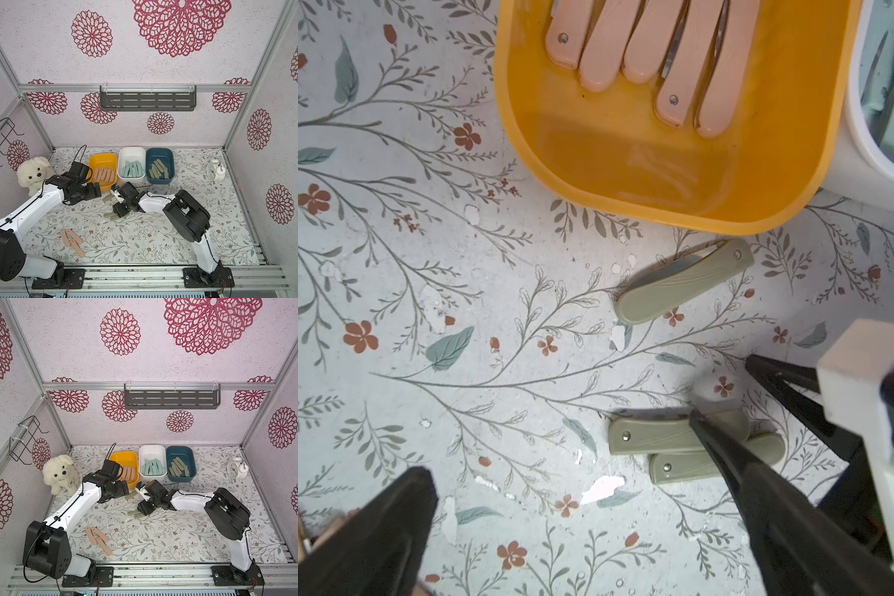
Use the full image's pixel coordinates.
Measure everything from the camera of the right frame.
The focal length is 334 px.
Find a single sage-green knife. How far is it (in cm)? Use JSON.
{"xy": [685, 281], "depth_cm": 22.0}
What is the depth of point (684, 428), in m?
0.228
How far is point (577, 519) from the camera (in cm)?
22.7
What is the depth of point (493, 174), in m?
0.204
